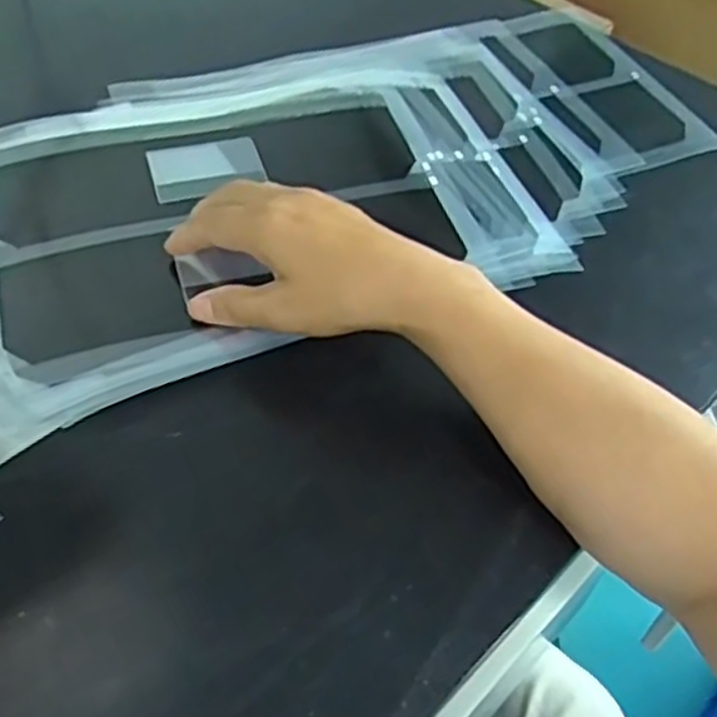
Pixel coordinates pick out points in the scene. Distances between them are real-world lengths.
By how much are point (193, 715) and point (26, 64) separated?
1060 mm

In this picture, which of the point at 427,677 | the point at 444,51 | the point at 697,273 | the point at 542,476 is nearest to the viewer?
the point at 427,677

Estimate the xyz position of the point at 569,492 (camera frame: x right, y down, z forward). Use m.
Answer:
(0.095, 0.061, 0.358)

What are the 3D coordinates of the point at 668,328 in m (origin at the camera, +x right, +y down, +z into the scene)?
(0.181, -0.015, 0.473)

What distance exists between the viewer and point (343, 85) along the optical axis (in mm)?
600

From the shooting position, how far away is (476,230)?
19.75 inches

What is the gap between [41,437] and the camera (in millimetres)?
409

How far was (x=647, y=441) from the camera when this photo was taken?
0.349 metres

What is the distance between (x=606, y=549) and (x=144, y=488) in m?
0.224

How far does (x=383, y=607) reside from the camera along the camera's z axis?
352 mm

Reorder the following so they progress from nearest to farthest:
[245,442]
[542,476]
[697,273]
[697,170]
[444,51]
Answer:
[542,476], [245,442], [697,273], [697,170], [444,51]

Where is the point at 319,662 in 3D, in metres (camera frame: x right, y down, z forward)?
(-0.016, 0.131, 0.337)

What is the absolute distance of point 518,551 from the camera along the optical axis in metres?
0.372

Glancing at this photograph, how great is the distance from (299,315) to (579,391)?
140mm

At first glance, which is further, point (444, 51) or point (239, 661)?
point (444, 51)

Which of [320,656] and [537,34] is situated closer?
[320,656]

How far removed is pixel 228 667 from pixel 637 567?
185 millimetres

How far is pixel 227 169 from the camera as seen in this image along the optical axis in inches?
21.05

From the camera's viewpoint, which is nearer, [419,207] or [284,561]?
[284,561]

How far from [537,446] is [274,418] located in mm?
142

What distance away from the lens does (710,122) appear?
24.44 inches

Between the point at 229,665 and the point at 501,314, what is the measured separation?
0.194m

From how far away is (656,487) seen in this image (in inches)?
13.34
